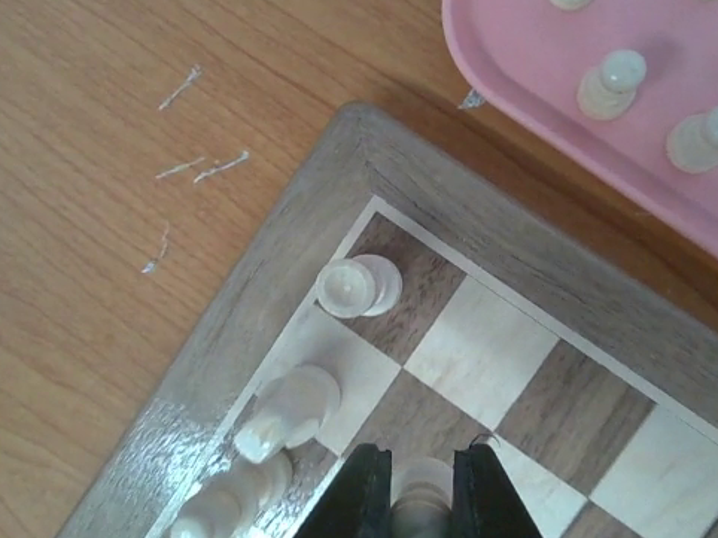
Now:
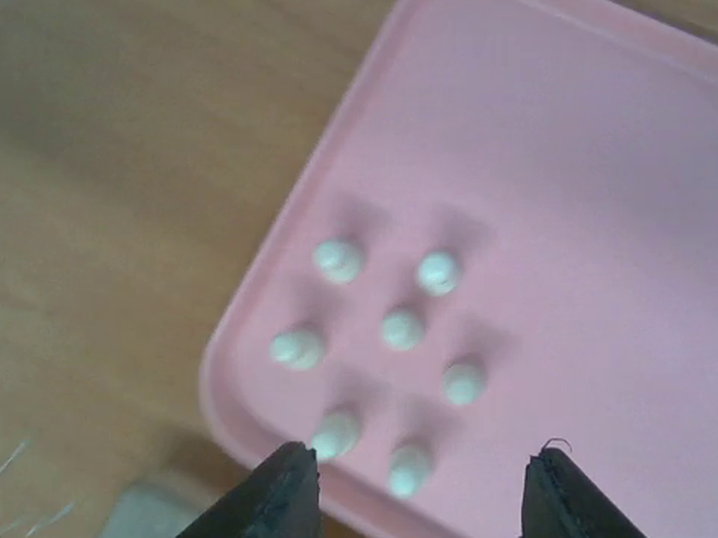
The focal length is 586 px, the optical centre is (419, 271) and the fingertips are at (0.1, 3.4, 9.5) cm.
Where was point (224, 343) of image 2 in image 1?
out of view
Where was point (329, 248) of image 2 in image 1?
out of view
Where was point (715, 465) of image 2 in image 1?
out of view
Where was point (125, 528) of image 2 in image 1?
[338, 153]
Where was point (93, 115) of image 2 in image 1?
out of view
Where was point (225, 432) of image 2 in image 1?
[462, 60]
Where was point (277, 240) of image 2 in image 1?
out of view
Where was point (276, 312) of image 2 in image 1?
out of view
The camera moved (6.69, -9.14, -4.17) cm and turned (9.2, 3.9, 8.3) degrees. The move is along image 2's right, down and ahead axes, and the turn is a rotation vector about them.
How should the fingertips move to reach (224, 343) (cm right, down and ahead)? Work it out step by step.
Same point in image 1: out of view, so can't triangulate
Depth ≈ 22.3 cm
Right of the camera = (x − centre x) × depth / focal length = (224 − 419) × 22.3 / 586 = -7.4 cm
Down from the camera = (y − centre y) × depth / focal length = (343 − 271) × 22.3 / 586 = 2.7 cm
From the fingertips = (right, down, depth) − fingertips = (-7.4, 2.7, 22.3) − (0.1, 3.4, 9.5) = (-7.5, -0.7, 12.8) cm
Between the fingers? no
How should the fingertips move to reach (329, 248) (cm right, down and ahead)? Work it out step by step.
Same point in image 1: out of view, so can't triangulate
Depth ≈ 20.6 cm
Right of the camera = (x − centre x) × depth / focal length = (329 − 419) × 20.6 / 586 = -3.2 cm
Down from the camera = (y − centre y) × depth / focal length = (248 − 271) × 20.6 / 586 = -0.8 cm
From the fingertips = (right, down, depth) − fingertips = (-3.2, -0.8, 20.6) − (0.1, 3.4, 9.5) = (-3.3, -4.2, 11.1) cm
Between the fingers? no
